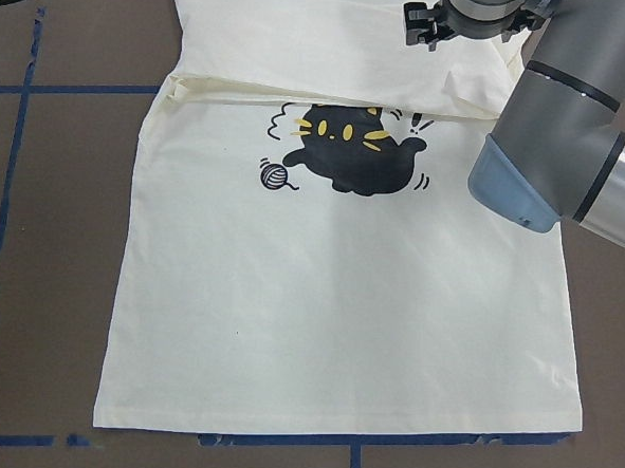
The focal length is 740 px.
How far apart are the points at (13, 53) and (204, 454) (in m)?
0.54
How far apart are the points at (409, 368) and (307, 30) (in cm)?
42.9
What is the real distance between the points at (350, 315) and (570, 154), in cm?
35.9
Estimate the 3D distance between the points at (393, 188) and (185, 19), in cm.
33.2
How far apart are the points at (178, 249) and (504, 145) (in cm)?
43.8
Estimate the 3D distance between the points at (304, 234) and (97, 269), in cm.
23.1
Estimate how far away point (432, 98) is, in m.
0.88
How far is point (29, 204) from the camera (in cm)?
84.1
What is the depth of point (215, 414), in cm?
75.9
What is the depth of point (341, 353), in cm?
78.4
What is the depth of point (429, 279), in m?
0.81
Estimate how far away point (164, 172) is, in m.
0.85
